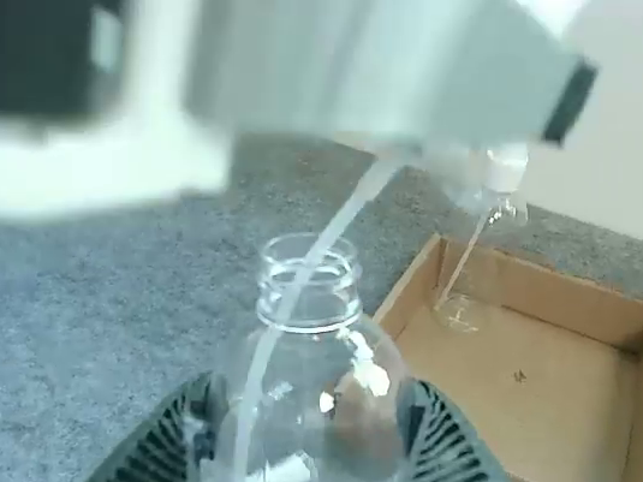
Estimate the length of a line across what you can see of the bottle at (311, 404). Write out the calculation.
True span ≈ 3.3 cm
Opposite edges: (229, 400), (395, 410)
Apparent span = √((395 - 229)² + (410 - 400)²) = 166 px
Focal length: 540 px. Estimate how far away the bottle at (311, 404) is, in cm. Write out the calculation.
Distance = focal length × true span / apparent span = 540 × 3.3 / 166 = 10.7 cm
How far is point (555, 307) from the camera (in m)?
0.351
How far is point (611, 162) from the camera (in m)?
0.428
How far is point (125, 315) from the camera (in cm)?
35.6
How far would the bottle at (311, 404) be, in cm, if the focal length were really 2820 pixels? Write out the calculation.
Distance = focal length × true span / apparent span = 2820 × 3.3 / 166 = 56.1 cm
